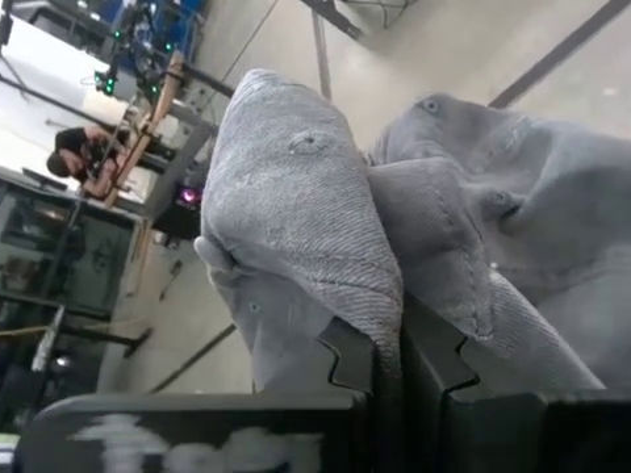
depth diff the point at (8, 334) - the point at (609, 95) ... 3.13 meters.
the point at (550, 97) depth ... 1.34 meters.
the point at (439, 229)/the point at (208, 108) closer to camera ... The point at (439, 229).
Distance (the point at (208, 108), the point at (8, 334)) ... 2.95 meters.
